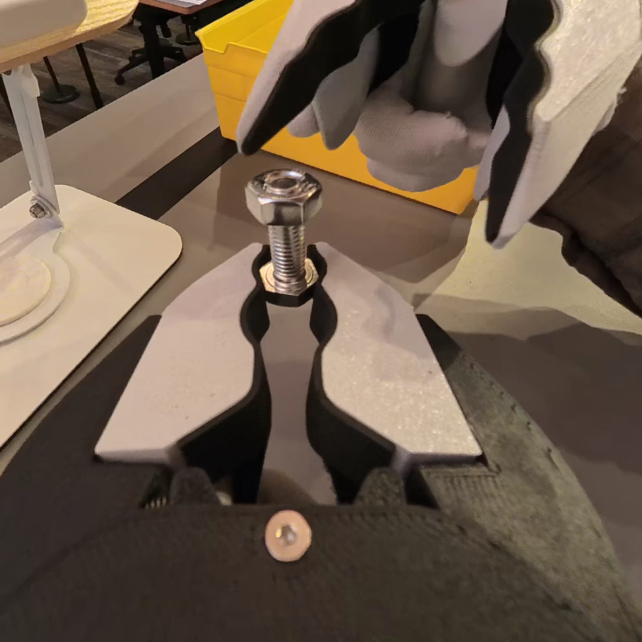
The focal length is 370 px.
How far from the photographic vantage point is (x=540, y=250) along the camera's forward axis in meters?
0.344

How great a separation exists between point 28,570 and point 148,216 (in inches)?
12.22

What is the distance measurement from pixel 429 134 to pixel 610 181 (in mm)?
135

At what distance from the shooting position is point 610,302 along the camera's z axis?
319 mm

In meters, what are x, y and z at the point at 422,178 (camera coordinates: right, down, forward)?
(0.046, -0.067, 0.168)

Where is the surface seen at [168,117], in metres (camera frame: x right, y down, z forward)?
(-0.182, -0.242, 0.396)

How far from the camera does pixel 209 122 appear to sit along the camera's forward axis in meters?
0.401

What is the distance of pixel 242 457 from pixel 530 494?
0.166 feet

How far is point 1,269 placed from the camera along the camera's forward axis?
0.248 m

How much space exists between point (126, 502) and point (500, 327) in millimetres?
286

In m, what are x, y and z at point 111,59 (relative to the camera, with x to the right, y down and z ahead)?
(-1.770, -2.206, 2.712)

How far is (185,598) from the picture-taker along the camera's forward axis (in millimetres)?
46

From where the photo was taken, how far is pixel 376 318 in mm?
94

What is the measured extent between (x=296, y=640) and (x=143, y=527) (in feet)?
0.077

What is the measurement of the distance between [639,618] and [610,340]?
0.300 meters

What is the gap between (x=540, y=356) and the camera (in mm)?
281

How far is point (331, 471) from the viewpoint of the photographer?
220 millimetres

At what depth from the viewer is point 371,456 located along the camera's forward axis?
0.070m
